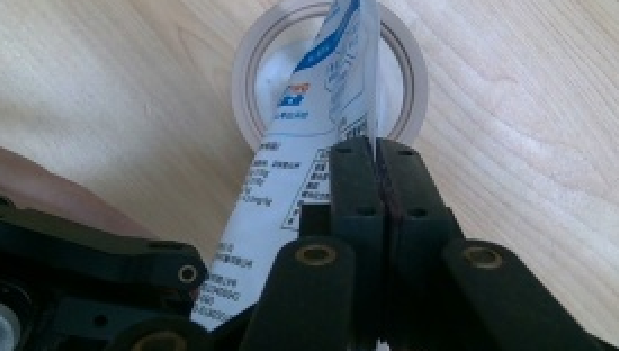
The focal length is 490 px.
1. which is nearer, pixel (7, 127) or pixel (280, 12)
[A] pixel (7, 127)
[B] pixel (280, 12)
B
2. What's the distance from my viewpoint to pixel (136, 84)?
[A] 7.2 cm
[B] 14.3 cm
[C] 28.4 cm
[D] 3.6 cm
C
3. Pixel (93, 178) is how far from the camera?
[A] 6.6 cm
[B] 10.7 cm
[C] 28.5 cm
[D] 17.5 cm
C
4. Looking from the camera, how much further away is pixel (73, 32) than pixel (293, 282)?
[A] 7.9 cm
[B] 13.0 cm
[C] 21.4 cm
C
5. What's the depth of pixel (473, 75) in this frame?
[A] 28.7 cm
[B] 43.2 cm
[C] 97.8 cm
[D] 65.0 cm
A
